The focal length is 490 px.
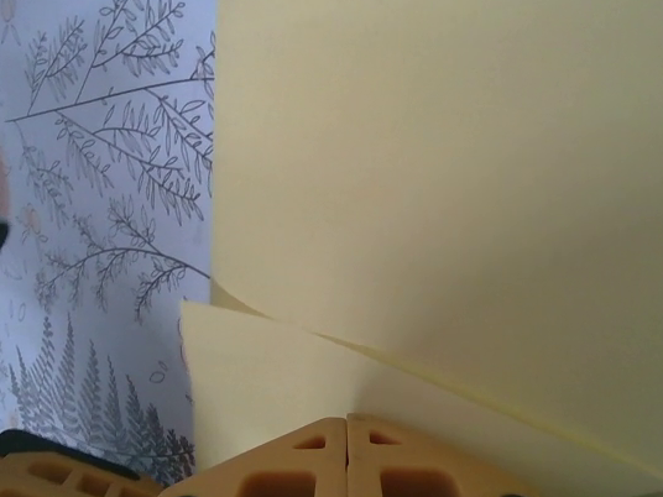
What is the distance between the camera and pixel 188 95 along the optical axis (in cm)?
11.8

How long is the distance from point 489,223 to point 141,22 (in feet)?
0.34

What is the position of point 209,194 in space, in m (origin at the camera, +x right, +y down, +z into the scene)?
(-0.029, -0.013, 0.118)

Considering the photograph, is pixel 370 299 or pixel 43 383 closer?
pixel 370 299

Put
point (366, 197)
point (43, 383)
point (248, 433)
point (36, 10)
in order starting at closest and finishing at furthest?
point (366, 197) → point (248, 433) → point (36, 10) → point (43, 383)

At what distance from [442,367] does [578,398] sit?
0.02 meters

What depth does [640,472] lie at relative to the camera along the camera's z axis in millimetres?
64

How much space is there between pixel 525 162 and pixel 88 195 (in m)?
0.14

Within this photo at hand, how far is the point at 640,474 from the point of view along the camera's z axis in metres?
0.06

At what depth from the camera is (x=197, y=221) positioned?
12.2cm

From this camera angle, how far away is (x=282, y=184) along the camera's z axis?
10.1cm

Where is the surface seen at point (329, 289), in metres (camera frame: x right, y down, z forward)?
(0.000, 0.008, 0.096)

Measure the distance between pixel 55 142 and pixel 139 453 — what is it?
10.9 centimetres

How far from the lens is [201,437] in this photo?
0.439 ft

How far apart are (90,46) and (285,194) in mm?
90

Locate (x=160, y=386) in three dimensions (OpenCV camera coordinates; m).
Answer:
(-0.051, 0.041, 0.145)

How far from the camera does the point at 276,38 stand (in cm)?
9.8

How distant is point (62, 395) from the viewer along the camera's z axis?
198 millimetres

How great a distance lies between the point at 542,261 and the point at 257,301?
0.208 ft

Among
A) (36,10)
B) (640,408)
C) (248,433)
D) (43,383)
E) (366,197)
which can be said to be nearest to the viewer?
(640,408)

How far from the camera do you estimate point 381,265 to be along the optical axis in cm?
8.7

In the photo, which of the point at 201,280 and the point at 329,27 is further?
the point at 201,280

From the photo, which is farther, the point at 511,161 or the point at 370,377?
the point at 370,377
